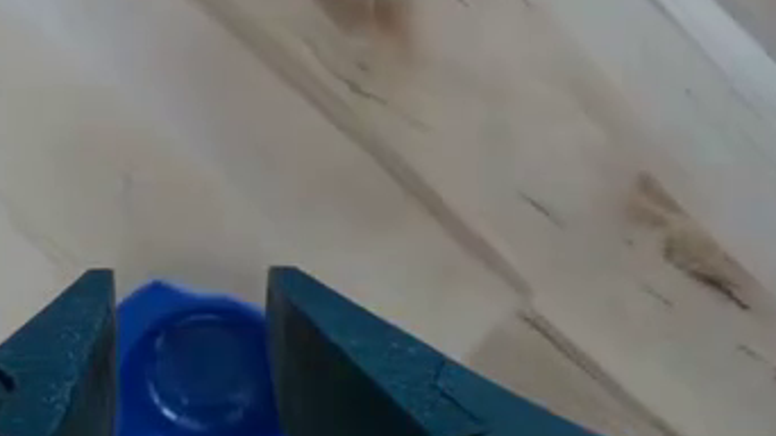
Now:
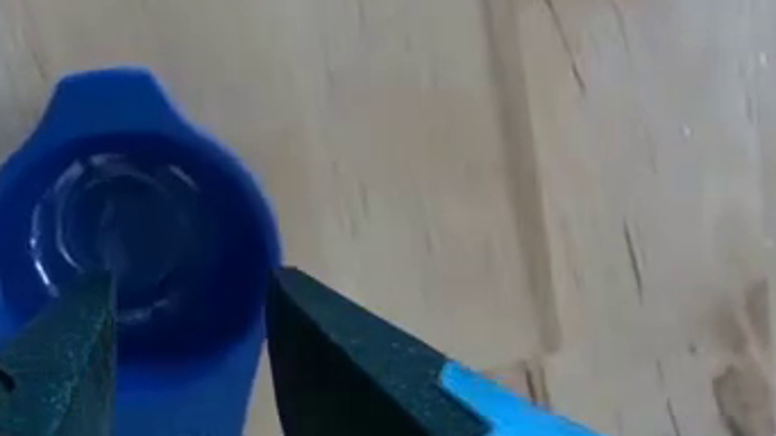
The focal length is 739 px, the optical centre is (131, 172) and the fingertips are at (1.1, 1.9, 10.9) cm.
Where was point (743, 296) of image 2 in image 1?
[636, 189]
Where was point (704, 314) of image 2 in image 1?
[619, 214]
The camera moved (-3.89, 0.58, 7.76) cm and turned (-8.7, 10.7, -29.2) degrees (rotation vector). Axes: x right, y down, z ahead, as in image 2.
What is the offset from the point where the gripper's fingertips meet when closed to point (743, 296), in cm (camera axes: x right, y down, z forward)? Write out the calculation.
In image 1: (636, 189)
Lens distortion: small
With the camera's turn undone = (636, 189) rotated by (8.7, -10.7, 29.2) degrees = (418, 271)
Parallax in x = 418 - 743 = -325 px
Pixels from centre = 418 - 131 = 287 px
Depth = (focal length · move right - pixels from centre · move ahead) / parallax = (739 · (-3.89) - 287 · 7.76) / (-325) = (-2874.71 - 2227.12) / (-325) = -5101.83 / (-325) = 15.7 cm
Right of the camera ≈ 13.2 cm
Down from the camera ≈ 2.7 cm
From the fingertips = (right, down, depth) - fingertips = (13.2, 2.7, 15.7) - (1.1, 1.9, 10.9) = (12.1, 0.8, 4.8) cm
Between the fingers? no
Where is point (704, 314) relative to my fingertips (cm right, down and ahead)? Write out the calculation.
In image 1: (619, 214)
Lens distortion: small
With the camera's turn undone = (619, 214) rotated by (8.7, -10.7, 29.2) degrees = (394, 283)
Parallax in x = 394 - 704 = -310 px
Pixels from centre = 394 - 131 = 263 px
Depth = (focal length · move right - pixels from centre · move ahead) / parallax = (739 · (-3.89) - 263 · 7.76) / (-310) = (-2874.71 - 2040.88) / (-310) = -4915.59 / (-310) = 15.9 cm
Right of the camera ≈ 12.5 cm
Down from the camera ≈ 3.1 cm
From the fingertips = (right, down, depth) - fingertips = (12.5, 3.1, 15.9) - (1.1, 1.9, 10.9) = (11.4, 1.2, 5.0) cm
Between the fingers? no
